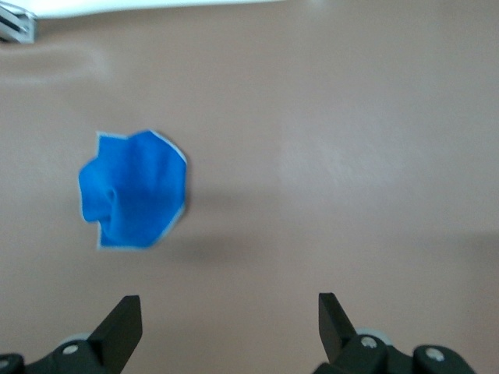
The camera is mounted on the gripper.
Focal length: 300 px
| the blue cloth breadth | 0.157 m |
